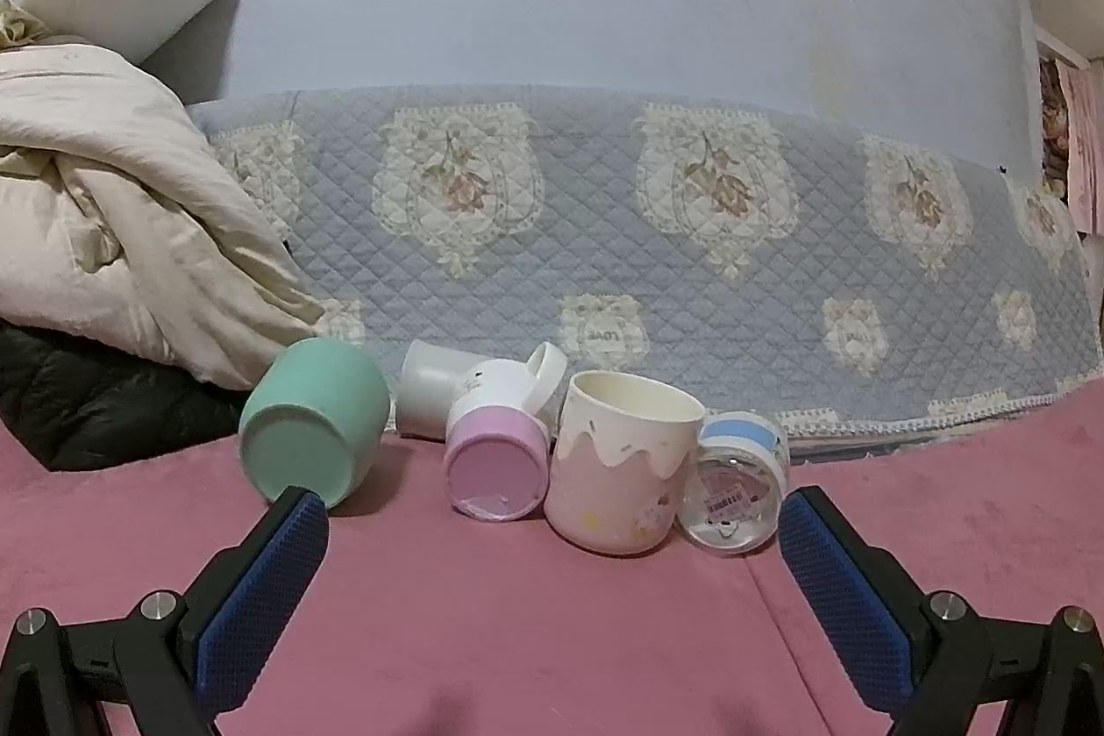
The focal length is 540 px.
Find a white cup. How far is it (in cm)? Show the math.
Pixel: (431, 376)
Endpoints: (428, 437), (451, 348)
Apparent span = √((451 − 428)² + (437 − 348)²) = 92 px
Actual span ≈ 7.4 cm
Depth = focal length × actual span / apparent span = 540 × 7.4 / 92 = 43.4 cm
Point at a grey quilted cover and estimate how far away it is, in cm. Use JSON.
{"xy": [841, 282], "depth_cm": 56.0}
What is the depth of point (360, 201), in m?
0.573
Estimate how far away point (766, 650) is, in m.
0.219
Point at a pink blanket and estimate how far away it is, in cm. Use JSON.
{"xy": [470, 701], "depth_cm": 17.8}
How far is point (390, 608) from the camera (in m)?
0.225
